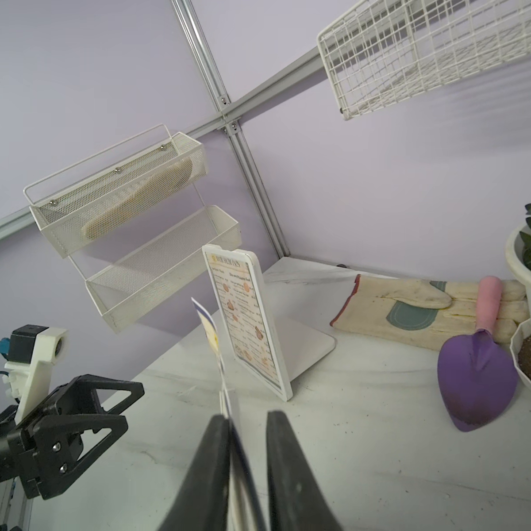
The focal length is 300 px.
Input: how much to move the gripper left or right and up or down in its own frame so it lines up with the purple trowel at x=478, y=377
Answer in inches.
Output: Right: 10.0 inches and down: 6.5 inches
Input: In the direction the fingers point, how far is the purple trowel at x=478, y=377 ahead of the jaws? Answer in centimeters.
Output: Approx. 17.7 centimeters
